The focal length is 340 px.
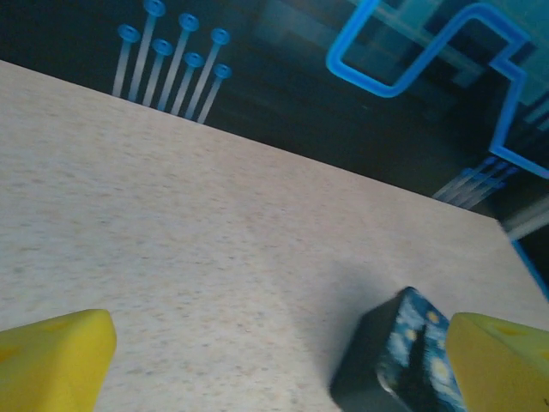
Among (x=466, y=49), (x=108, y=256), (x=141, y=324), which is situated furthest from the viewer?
(x=466, y=49)

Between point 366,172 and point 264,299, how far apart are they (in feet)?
1.134

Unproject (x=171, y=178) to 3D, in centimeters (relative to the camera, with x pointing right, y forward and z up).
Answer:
(-11.9, 38.6, 3.1)

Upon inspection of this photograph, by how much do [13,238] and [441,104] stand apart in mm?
553

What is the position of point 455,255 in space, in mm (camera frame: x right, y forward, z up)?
(330, 603, -91)

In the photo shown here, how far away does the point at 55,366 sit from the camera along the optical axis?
0.071m

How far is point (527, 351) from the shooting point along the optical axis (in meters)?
0.068

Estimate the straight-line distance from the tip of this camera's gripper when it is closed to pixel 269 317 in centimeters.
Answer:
26.2

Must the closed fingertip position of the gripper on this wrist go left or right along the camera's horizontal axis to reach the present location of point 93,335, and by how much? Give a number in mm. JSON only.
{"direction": "left", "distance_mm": 47}

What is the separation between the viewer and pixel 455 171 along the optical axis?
2.085 feet

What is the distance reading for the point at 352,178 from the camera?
1.913 ft

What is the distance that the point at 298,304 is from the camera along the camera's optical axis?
370mm

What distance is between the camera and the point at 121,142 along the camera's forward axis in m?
0.381

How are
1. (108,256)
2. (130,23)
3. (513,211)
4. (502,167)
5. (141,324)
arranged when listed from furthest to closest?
(513,211), (502,167), (130,23), (108,256), (141,324)

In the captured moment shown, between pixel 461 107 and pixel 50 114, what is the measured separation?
55.9cm

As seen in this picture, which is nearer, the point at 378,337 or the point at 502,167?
the point at 378,337

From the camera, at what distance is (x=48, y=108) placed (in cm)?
36.0

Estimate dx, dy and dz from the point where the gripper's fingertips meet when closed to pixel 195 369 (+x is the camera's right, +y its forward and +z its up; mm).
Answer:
(-68, 185, -103)

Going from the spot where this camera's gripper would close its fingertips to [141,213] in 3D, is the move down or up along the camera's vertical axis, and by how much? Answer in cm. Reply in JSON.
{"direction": "up", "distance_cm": 2.6}

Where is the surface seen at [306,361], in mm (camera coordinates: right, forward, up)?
(32, 333, -156)

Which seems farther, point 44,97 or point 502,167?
point 502,167

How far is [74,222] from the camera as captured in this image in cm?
30.1

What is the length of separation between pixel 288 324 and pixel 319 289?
67 mm

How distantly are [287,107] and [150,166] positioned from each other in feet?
0.678

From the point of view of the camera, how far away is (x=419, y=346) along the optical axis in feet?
1.031

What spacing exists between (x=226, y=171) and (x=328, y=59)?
194 mm

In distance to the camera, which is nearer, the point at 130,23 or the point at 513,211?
the point at 130,23
